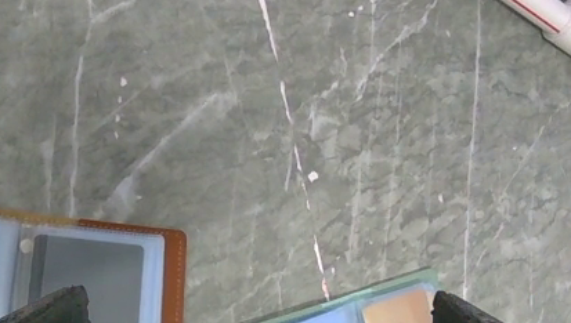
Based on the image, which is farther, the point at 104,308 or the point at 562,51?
the point at 562,51

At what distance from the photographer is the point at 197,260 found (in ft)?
1.080

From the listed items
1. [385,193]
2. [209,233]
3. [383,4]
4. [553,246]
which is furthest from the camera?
[553,246]

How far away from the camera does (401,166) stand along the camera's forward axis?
422 millimetres

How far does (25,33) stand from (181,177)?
107mm

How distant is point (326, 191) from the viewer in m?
0.385

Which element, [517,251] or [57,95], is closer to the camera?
[57,95]

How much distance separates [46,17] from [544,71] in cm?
40.9

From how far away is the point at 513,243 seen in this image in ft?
1.536

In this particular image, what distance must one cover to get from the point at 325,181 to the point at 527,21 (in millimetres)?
269

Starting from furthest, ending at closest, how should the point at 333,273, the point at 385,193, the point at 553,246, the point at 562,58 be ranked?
the point at 562,58 > the point at 553,246 > the point at 385,193 > the point at 333,273

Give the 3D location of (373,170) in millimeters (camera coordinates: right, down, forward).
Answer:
(60, 7, 408)

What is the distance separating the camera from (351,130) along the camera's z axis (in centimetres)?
40.5

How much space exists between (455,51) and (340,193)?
16.6cm

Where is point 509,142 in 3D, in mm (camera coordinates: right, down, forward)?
(181, -14, 488)

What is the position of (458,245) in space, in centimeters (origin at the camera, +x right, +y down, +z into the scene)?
(12.7, 6.2, 43.7)

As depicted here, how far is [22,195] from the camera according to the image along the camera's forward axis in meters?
0.290

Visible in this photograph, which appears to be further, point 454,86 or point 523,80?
point 523,80

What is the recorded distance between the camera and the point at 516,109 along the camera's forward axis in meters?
0.500

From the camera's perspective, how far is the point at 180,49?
0.352m

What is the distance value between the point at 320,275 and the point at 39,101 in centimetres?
18.8

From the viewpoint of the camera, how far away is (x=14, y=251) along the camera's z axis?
0.894ft

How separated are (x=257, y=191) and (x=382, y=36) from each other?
0.157 m
